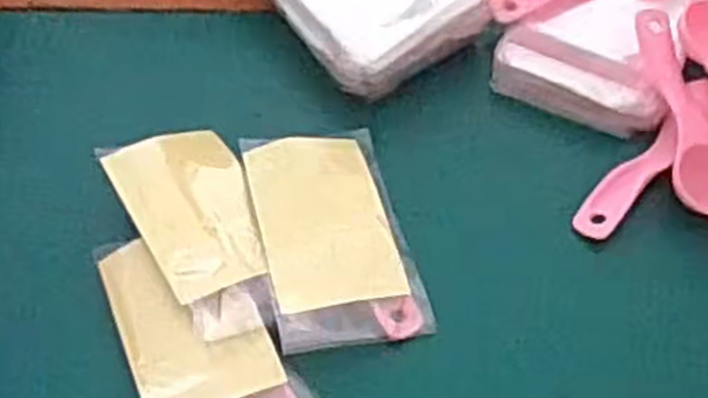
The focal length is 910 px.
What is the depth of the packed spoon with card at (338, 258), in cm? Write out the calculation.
Endpoints: (317, 137), (360, 346)
True span ~ 10.0 cm
Span in pixels = sqrt((360 - 317)**2 + (346 - 137)**2) = 213 px
Distance = focal length * true span / span in pixels = 910 * 10.0 / 213 = 42.7 cm
